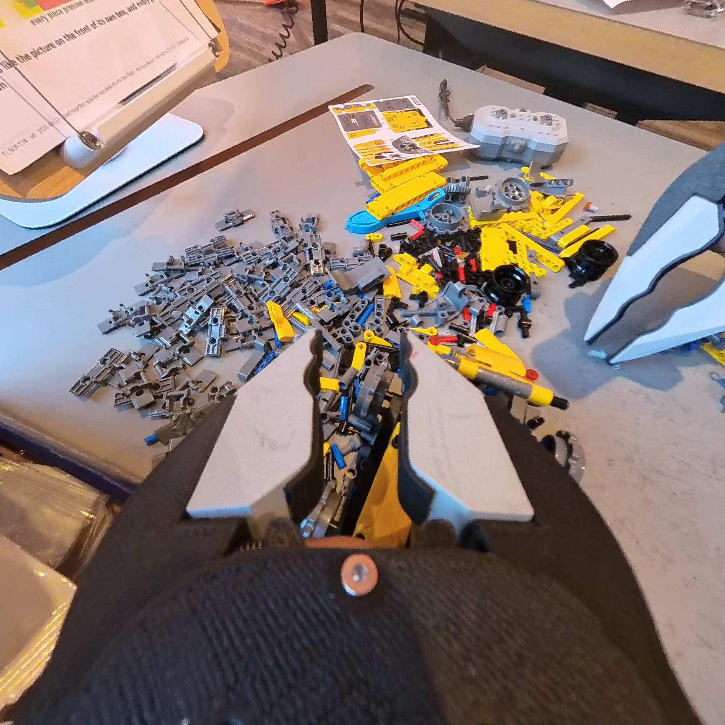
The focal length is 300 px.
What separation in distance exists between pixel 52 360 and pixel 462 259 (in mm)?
338

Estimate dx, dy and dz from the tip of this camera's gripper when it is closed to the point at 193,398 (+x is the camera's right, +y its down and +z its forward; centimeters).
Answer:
(-11.4, 3.9, 5.3)

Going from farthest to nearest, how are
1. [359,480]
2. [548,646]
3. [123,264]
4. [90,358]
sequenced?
[123,264] → [90,358] → [359,480] → [548,646]

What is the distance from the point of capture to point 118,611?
49mm

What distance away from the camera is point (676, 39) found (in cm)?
34.2

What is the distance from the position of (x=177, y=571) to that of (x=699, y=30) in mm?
663

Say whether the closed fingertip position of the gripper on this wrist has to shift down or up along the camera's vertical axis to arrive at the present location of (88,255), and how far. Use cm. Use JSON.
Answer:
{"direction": "up", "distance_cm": 8.2}

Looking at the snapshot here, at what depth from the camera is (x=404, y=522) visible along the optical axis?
143mm

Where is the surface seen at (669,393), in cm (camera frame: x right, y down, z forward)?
(22.3, 2.2, 22.1)

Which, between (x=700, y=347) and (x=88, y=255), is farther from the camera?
(x=88, y=255)

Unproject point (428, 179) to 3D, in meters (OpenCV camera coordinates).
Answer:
(0.068, -0.187, 0.312)

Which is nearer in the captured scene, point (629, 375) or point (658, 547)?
point (658, 547)

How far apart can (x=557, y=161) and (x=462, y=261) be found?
0.659 ft

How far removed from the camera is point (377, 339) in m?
0.232

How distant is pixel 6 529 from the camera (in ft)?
0.462

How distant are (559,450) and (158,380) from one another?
255 mm

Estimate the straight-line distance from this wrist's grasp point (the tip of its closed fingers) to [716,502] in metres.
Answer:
0.241

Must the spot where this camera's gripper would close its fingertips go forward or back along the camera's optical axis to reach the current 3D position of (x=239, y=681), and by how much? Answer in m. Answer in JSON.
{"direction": "back", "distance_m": 0.113}

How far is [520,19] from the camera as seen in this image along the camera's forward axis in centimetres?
41.1

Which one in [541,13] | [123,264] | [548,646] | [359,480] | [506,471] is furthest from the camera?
[541,13]

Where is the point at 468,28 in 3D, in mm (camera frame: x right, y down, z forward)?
(164, -518, 472)

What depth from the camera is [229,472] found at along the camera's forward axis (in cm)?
7.0

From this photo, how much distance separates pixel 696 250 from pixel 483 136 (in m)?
0.249

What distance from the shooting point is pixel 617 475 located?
0.633 feet

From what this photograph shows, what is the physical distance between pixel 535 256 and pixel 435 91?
35.1 centimetres

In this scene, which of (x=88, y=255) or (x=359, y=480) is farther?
(x=88, y=255)

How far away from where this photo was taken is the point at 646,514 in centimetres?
18.2
